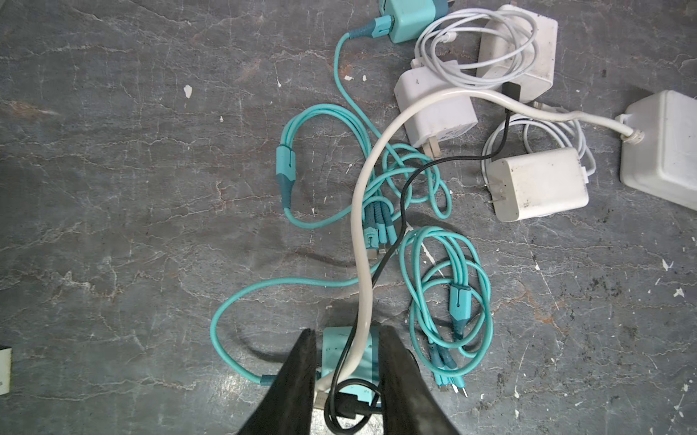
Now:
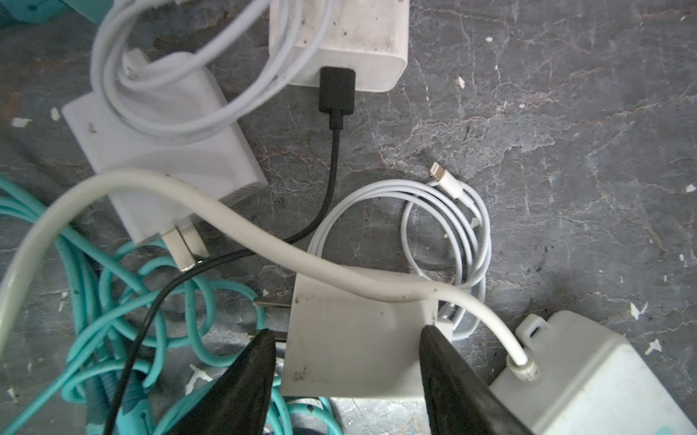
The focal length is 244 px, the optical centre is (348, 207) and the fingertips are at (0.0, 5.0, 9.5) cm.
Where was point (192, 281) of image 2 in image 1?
[433, 167]
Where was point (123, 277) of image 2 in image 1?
[395, 155]
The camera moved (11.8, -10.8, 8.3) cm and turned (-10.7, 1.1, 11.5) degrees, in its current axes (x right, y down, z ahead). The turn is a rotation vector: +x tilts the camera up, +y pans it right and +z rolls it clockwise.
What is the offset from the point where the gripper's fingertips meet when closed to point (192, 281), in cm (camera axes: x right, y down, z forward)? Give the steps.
Same point in image 1: (433, 167)
Lens distortion: small
Corrected for the turn = (433, 167) rotated by (10.7, -1.1, -11.5) degrees = (418, 102)
Disparity in x = 418 - 192 = 226 px
Pixels from centre = 418 - 348 = 70 px
Depth = (focal length * move right - pixels from centre * move ahead) / disparity = (244 * 11.8 - 70 * 8.3) / 226 = (2879.2 - 581) / 226 = 2298.2 / 226 = 10.2 cm
Right of the camera ~ -6.5 cm
Down from the camera ~ 2.9 cm
Offset = (right, down, depth) - fingertips = (-6.5, 2.9, 10.2) - (0.0, 5.0, 9.5) = (-6.5, -2.1, 0.7) cm
Would the fingertips close on that exact spot? no
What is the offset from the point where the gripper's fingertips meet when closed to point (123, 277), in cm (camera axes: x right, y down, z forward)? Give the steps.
Same point in image 1: (395, 155)
Lens distortion: small
Corrected for the turn = (395, 155) rotated by (10.7, -1.1, -11.5) degrees = (376, 97)
Disparity in x = 376 - 123 = 253 px
Pixels from centre = 376 - 348 = 28 px
Depth = (focal length * move right - pixels from centre * move ahead) / disparity = (244 * 11.8 - 28 * 8.3) / 253 = (2879.2 - 232.4) / 253 = 2646.8 / 253 = 10.5 cm
Right of the camera ~ -9.7 cm
Down from the camera ~ 2.8 cm
Offset = (right, down, depth) - fingertips = (-9.7, 2.8, 10.5) - (0.0, 5.0, 9.5) = (-9.7, -2.2, 1.0) cm
Would the fingertips close on that exact spot? no
